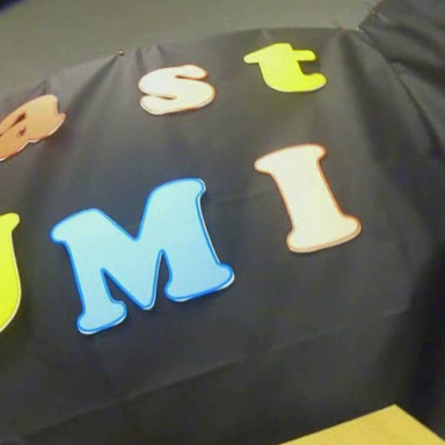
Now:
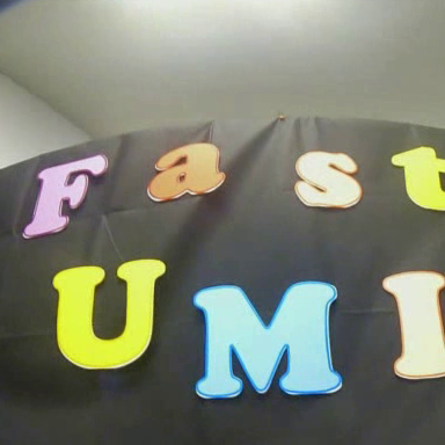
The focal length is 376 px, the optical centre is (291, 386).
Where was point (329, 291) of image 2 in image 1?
[196, 185]
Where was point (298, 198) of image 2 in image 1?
[145, 111]
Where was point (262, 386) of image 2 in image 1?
[147, 301]
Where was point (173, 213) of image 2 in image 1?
[19, 166]
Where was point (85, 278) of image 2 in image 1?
out of view
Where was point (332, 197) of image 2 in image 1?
[182, 101]
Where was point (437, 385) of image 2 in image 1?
[340, 252]
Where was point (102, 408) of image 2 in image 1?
[0, 383]
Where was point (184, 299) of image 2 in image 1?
[44, 240]
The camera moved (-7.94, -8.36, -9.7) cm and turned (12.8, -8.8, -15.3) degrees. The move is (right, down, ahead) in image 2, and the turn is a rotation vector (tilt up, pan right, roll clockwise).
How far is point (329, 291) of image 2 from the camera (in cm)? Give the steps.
Same point in image 1: (196, 185)
Lens distortion: too large to triangulate
Estimated depth ≈ 87.7 cm
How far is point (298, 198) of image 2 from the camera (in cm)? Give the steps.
Same point in image 1: (145, 111)
Lens distortion: too large to triangulate
Estimated depth ≈ 89.1 cm
